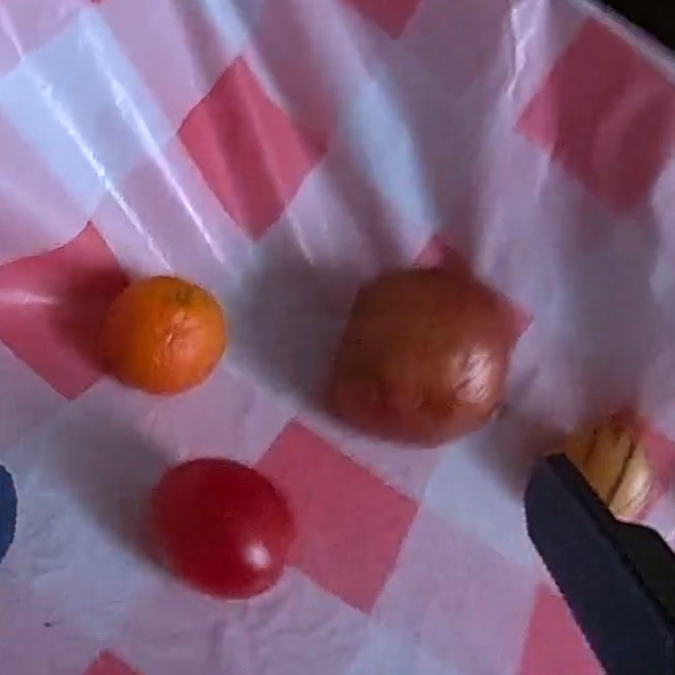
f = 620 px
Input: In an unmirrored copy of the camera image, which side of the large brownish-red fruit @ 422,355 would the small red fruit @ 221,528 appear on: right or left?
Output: Left
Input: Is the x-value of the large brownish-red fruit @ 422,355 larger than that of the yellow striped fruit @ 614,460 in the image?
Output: No
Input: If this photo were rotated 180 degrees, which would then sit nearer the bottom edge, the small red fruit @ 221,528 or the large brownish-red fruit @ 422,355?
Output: The large brownish-red fruit
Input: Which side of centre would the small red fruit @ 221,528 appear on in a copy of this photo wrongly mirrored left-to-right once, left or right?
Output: Right
